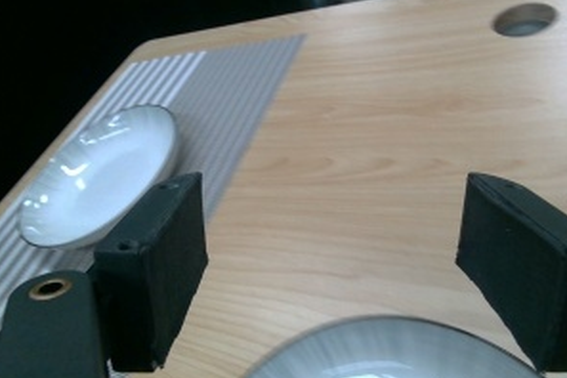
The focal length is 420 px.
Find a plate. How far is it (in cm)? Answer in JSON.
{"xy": [113, 161], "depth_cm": 46.4}
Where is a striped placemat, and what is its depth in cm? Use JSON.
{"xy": [216, 84], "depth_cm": 48.9}
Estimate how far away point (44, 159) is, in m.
0.545
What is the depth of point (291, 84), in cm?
42.8
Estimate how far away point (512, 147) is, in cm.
27.5
